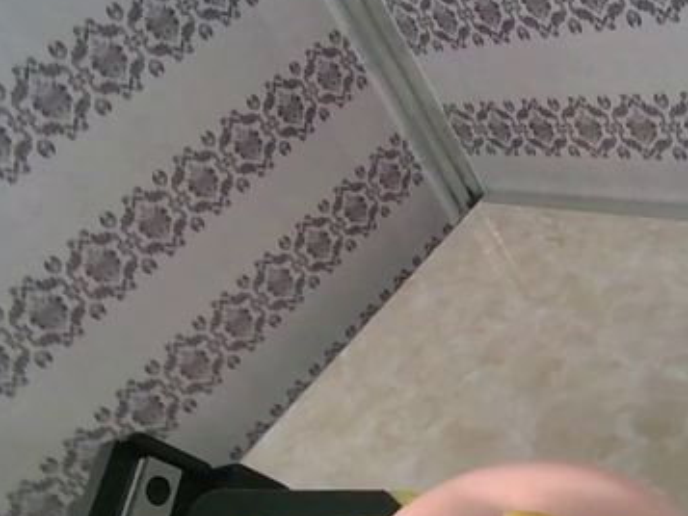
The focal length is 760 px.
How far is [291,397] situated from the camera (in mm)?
832

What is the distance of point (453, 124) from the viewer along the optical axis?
85.6 centimetres

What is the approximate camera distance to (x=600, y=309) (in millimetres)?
611

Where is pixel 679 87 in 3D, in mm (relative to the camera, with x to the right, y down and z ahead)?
(275, -141, 595)

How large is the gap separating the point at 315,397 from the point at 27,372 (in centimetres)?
24.9

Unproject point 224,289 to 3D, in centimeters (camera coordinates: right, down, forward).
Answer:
(-11.6, 3.2, 77.5)

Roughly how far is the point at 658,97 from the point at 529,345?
0.784ft

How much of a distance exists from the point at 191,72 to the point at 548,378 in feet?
1.403

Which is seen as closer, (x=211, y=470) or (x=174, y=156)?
(x=211, y=470)

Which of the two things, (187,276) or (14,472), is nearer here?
(14,472)

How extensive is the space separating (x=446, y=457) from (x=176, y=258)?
1.067ft

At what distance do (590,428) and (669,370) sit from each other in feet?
0.235

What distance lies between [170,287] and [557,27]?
0.429 metres

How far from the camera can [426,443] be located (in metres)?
0.603

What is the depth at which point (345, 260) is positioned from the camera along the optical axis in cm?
85.0

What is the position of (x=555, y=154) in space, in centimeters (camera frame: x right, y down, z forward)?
(21.9, -10.7, 76.5)

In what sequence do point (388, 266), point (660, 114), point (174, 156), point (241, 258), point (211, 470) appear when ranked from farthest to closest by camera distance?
point (388, 266), point (241, 258), point (174, 156), point (660, 114), point (211, 470)

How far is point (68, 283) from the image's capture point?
69.3cm

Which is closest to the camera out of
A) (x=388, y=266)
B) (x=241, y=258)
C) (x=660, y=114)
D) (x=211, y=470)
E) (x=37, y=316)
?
(x=211, y=470)

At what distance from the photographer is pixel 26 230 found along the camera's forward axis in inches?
26.38

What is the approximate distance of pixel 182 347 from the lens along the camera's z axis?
2.486 feet

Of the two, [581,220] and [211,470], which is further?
[581,220]

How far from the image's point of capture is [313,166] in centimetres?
81.3
